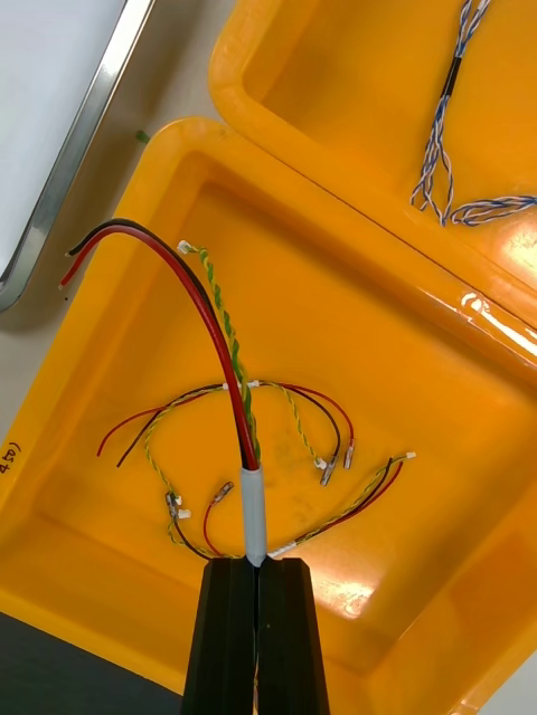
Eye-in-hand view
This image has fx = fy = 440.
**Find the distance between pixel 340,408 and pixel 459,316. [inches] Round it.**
They're about 4 inches apart.

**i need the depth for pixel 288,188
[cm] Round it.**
Its depth is about 20 centimeters.

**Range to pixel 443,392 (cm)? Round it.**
Roughly 30 centimeters from the viewpoint.

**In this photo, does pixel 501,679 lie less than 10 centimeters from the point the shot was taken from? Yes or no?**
no

